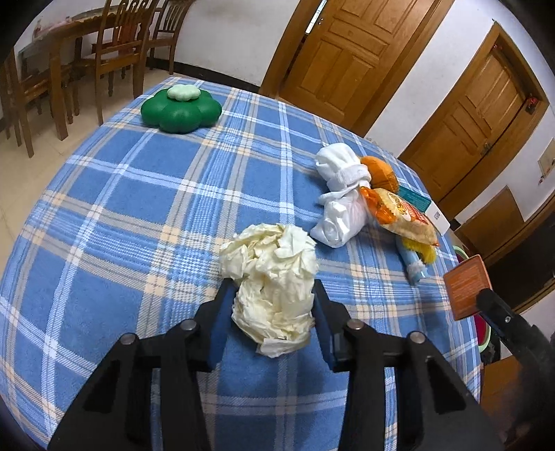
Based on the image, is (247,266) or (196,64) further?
(196,64)

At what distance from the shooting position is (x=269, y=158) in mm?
220

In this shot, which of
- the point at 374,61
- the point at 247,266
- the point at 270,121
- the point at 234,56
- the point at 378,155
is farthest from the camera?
the point at 234,56

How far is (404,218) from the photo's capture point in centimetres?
16.3

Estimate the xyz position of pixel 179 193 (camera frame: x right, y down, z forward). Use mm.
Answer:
(-75, -28, 155)

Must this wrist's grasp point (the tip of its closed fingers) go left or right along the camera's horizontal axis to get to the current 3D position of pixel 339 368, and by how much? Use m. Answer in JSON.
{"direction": "right", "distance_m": 0.024}

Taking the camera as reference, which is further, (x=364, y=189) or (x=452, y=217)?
(x=452, y=217)

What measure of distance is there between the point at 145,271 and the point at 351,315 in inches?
5.90

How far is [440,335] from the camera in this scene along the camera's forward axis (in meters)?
0.17

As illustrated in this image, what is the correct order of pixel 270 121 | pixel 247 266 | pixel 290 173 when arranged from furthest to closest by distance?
pixel 270 121 > pixel 290 173 > pixel 247 266

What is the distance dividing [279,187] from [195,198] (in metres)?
0.08

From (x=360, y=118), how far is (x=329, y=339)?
6.408 ft

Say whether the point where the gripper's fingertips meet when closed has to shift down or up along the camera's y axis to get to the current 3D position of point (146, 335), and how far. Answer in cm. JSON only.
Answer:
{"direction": "down", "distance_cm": 2.5}

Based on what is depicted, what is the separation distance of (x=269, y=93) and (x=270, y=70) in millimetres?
228

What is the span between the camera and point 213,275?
130mm

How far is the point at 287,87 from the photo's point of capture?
5.744 feet

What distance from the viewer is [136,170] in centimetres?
15.0

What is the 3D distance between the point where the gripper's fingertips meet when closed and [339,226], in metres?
0.07

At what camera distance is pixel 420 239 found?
7.16 inches

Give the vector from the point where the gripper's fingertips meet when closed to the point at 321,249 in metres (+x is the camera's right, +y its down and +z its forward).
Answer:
(0.039, -0.018, 0.044)

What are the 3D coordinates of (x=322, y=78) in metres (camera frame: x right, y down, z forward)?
(0.435, -1.386, 1.563)

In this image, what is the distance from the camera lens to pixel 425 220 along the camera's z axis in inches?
6.97

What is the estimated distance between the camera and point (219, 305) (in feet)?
0.29

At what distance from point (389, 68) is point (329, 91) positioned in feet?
2.04

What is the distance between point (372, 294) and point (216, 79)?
2131 millimetres

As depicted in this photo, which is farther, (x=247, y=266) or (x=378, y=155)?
(x=378, y=155)

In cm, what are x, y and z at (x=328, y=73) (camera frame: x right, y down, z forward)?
(48.2, -140.7, 150.8)
